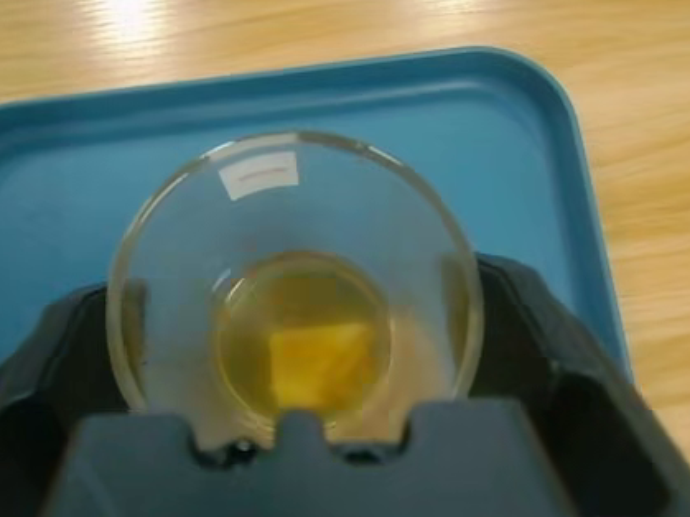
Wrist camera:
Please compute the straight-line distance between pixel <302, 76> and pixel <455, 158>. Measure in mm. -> About 63mm.
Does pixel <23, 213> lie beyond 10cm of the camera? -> Yes.
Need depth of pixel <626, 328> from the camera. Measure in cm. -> About 18.0cm.
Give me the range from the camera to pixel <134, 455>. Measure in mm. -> About 50mm.
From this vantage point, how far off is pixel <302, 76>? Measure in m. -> About 0.185m.
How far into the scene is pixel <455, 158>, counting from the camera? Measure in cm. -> About 18.8cm.
